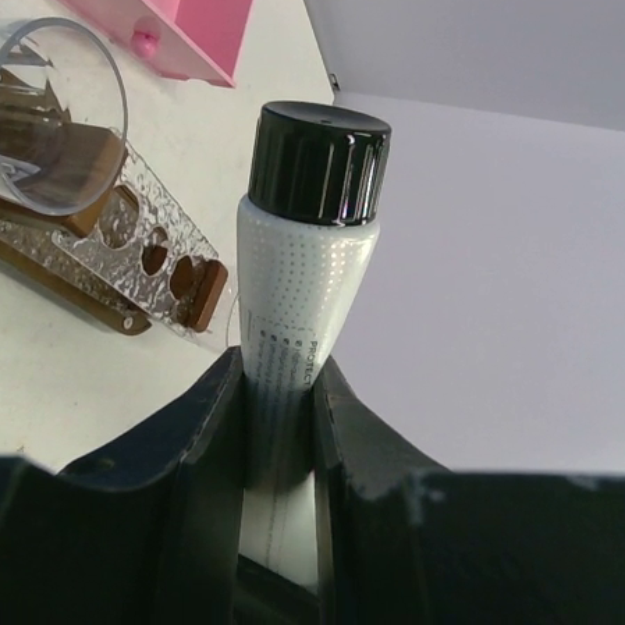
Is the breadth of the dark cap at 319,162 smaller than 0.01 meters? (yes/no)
No

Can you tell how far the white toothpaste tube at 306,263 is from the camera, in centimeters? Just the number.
11

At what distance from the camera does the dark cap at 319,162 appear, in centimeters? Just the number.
10

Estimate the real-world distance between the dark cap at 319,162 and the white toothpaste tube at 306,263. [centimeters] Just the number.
2

